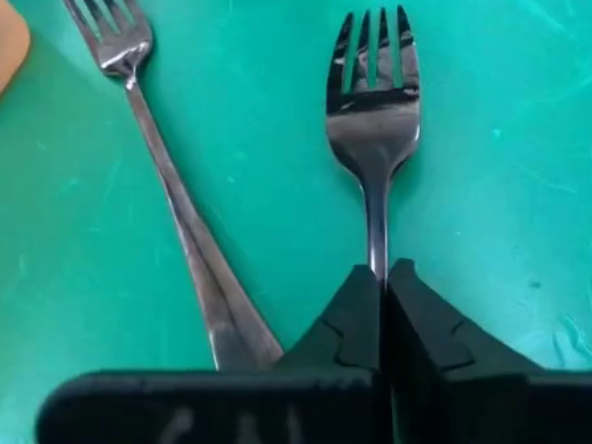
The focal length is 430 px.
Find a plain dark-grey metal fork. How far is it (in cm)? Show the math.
Location: (370, 109)
Edge pixels: (331, 147), (416, 147)
Size in pixels = 416 - 331 = 85 px
True size: about 2.3 cm
Distance = focal length * true size / size in pixels = 430 * 2.3 / 85 = 11.6 cm
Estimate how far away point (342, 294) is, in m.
0.085
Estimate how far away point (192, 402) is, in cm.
3.5
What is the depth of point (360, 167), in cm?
11.6
